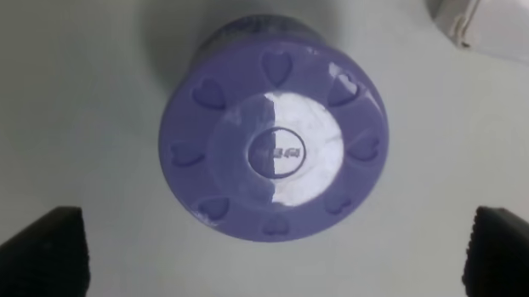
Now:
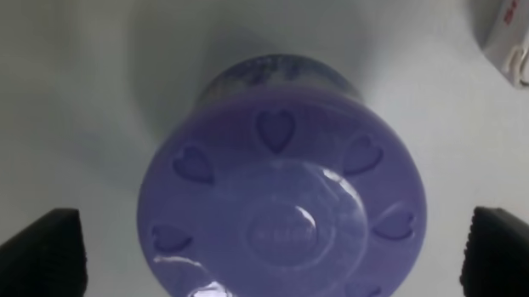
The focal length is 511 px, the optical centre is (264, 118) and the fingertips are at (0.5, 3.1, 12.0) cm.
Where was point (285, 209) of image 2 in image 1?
[280, 133]
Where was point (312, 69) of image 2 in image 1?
[296, 27]
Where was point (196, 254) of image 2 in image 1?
[207, 168]
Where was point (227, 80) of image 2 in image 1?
[229, 32]
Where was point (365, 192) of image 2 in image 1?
[343, 121]
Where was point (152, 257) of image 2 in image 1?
[169, 171]
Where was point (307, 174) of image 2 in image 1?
[299, 105]
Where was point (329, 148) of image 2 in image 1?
[318, 84]
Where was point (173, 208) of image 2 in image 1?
[191, 129]
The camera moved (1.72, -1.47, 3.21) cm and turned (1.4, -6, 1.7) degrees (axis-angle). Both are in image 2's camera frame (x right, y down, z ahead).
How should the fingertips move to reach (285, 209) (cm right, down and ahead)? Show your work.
Match in image 1: (280, 133)
Lens distortion: small
Without the rotation = (280, 133) rotated by (-1.4, 6, -1.7) degrees = (335, 144)
Shift in y = 144 - 209 = -65 px
Pixels from centre = 144 - 118 = 26 px
Depth = (focal length * move down - pixels from centre * move ahead) / shift = (511 * (-1.47) - 26 * 3.21) / (-65) = (-751.17 - 83.46) / (-65) = -834.63 / (-65) = 12.8 cm
Right of the camera = (x - centre x) * depth / focal length = (285 - 264) * 12.8 / 511 = 0.5 cm
Down from the camera = (y - centre y) * depth / focal length = (209 - 118) * 12.8 / 511 = 2.3 cm
From the fingertips = (right, down, depth) - fingertips = (0.5, 2.3, 12.8) - (0.5, 3.1, 12.0) = (0.0, -0.8, 0.8) cm
Between the fingers? maybe
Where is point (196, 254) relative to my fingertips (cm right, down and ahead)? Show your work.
Match in image 1: (207, 168)
Lens distortion: small
Without the rotation = (207, 168) rotated by (-1.4, 6, -1.7) degrees = (262, 181)
Shift in y = 181 - 254 = -73 px
Pixels from centre = 181 - 118 = 63 px
Depth = (focal length * move down - pixels from centre * move ahead) / shift = (511 * (-1.47) - 63 * 3.21) / (-73) = (-751.17 - 202.23) / (-73) = -953.4 / (-73) = 13.1 cm
Right of the camera = (x - centre x) * depth / focal length = (196 - 264) * 13.1 / 511 = -1.7 cm
Down from the camera = (y - centre y) * depth / focal length = (254 - 118) * 13.1 / 511 = 3.5 cm
From the fingertips = (right, down, depth) - fingertips = (-1.7, 3.5, 13.1) - (0.5, 3.1, 12.0) = (-2.2, 0.4, 1.1) cm
Between the fingers? maybe
